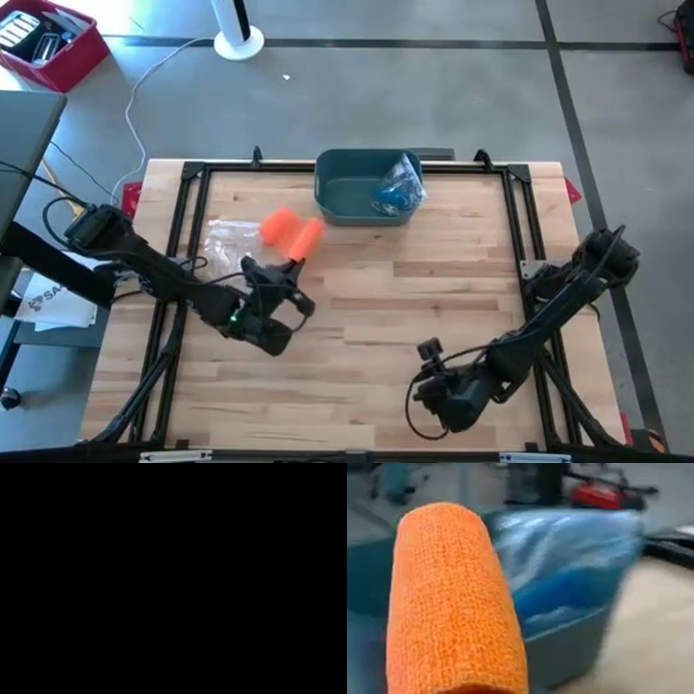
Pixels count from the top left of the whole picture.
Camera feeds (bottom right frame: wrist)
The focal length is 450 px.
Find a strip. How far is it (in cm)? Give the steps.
Location: (448, 599)
Opposite edges: (386, 640), (524, 652)
Size in pixels = √((524 - 386)² + (652 - 640)²) = 139 px
Real size ≈ 3.4 cm
Depth = focal length × real size / size in pixels = 450 × 3.4 / 139 = 11.0 cm
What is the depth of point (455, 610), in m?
0.106
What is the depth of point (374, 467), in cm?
455.0
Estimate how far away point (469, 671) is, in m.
0.090
